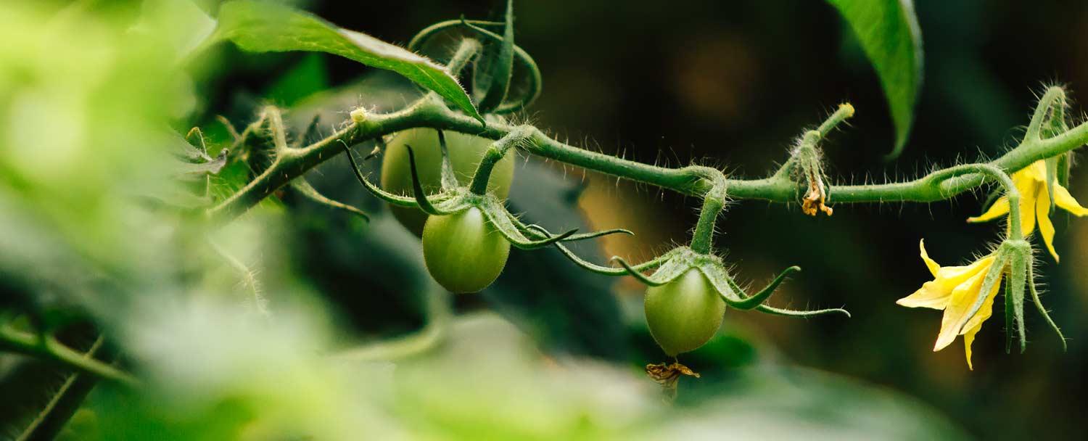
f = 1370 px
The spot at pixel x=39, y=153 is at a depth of 11.2 centimeters.
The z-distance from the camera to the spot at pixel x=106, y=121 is 11.4 centimeters.
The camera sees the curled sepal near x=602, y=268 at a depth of 21.5 centimeters.
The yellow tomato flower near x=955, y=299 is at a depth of 22.8 centimeters.
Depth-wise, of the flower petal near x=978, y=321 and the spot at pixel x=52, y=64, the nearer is the spot at pixel x=52, y=64.
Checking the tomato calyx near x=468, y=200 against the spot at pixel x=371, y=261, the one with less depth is the tomato calyx near x=468, y=200.
